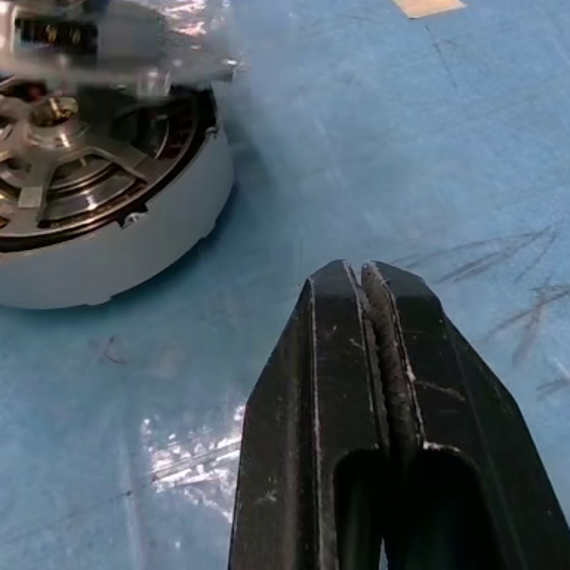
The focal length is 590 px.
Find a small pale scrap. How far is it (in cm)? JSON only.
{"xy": [419, 6], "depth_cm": 24.6}
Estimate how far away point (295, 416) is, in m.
0.064
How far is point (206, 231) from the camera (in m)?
0.167
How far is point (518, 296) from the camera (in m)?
0.152
